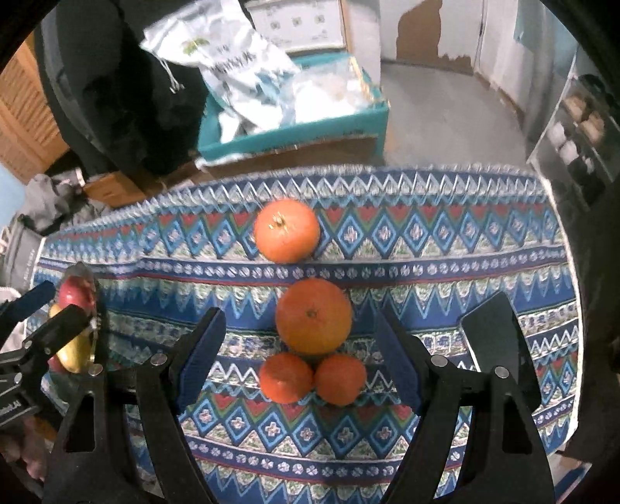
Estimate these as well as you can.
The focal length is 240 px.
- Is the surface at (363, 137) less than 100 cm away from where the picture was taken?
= yes
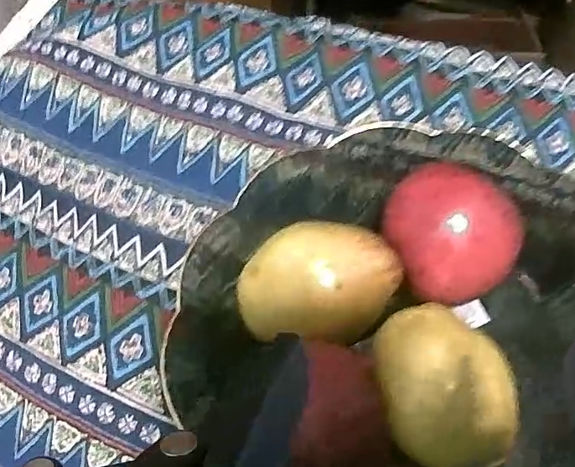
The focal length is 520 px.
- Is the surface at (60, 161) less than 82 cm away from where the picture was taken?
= yes
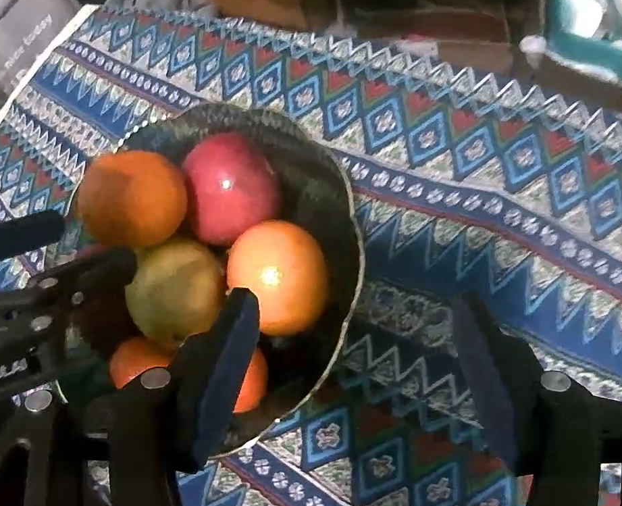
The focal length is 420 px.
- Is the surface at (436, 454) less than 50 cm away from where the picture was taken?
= yes
